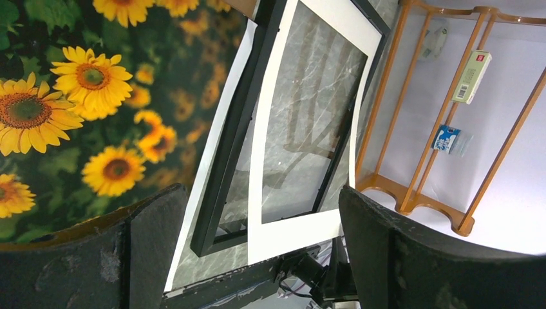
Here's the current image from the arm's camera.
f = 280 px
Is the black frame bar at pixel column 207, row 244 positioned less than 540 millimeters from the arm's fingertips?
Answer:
Yes
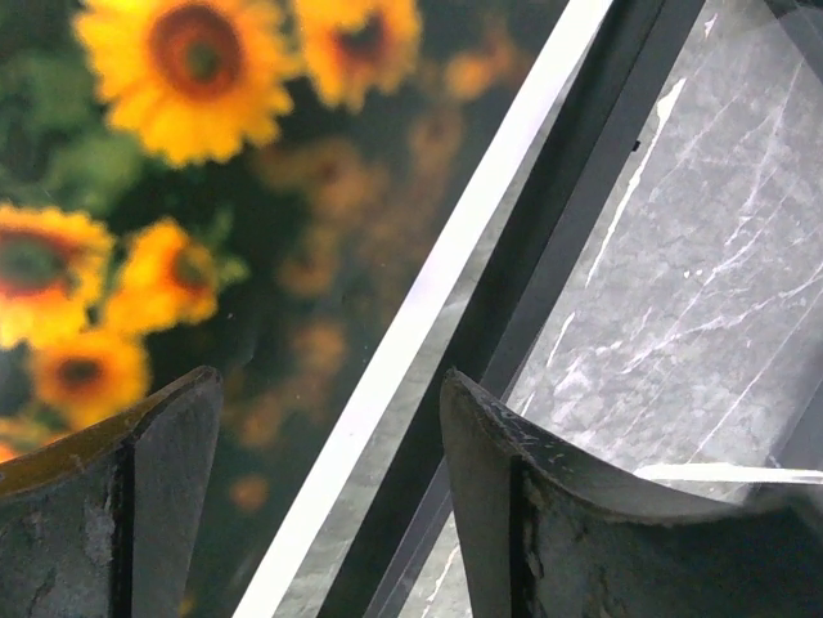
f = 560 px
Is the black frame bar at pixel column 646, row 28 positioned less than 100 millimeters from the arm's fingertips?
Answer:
No
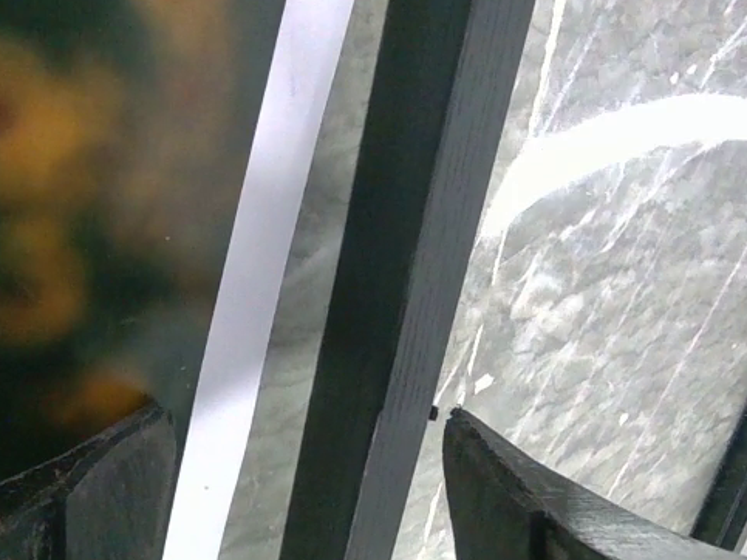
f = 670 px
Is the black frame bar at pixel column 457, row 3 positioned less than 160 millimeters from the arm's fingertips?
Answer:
Yes
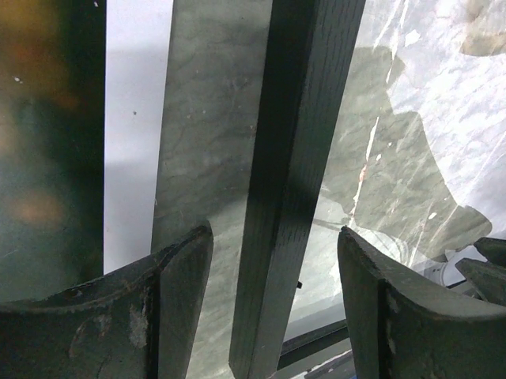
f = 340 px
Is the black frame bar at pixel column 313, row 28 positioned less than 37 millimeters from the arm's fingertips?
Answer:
No
